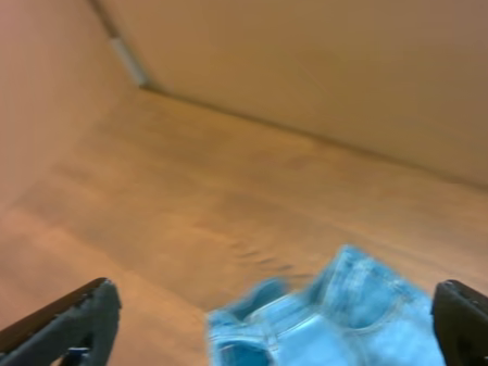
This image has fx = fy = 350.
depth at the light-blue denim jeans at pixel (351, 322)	49.0 cm.
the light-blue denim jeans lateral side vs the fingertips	Right.
